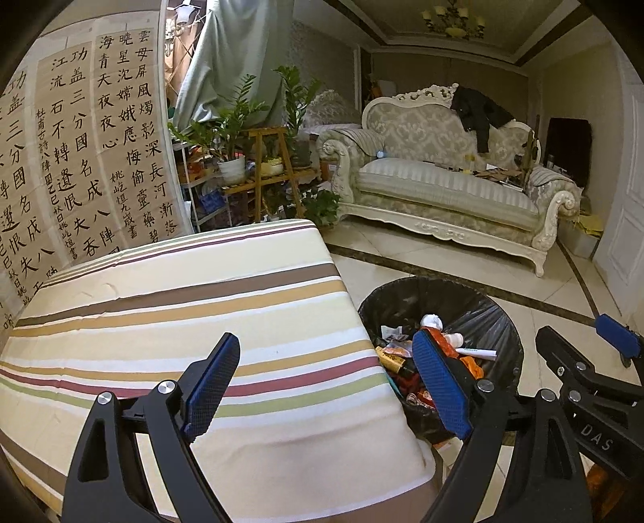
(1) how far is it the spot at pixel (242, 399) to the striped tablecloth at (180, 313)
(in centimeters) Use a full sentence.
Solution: The estimated distance from the striped tablecloth at (180, 313) to the spot at pixel (242, 399) is 14.9 centimeters.
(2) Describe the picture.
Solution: Black gripper jaws with blue pads reach into a room with a striped cloth-covered table, a lined trash bin, an ornate sofa, potted plants and a hanging sheet of calligraphy.
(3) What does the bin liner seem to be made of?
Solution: Thin black plastic.
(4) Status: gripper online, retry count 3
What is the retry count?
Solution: 3 retries
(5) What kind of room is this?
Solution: It looks like a living room with a pale tiled floor.
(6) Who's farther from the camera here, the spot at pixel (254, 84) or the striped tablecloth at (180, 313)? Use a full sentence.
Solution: As for the spot at pixel (254, 84) and the striped tablecloth at (180, 313), the farther away is the spot at pixel (254, 84).
